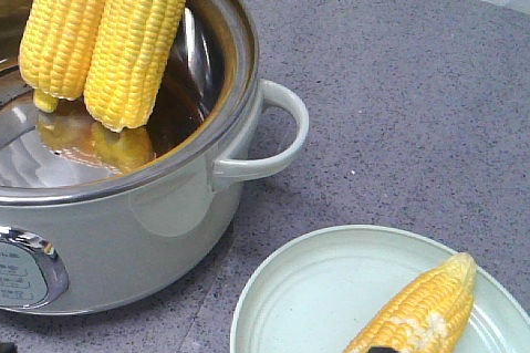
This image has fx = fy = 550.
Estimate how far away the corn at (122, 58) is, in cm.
35.1
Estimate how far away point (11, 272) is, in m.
0.281
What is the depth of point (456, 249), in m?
0.415
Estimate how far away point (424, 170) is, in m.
0.458
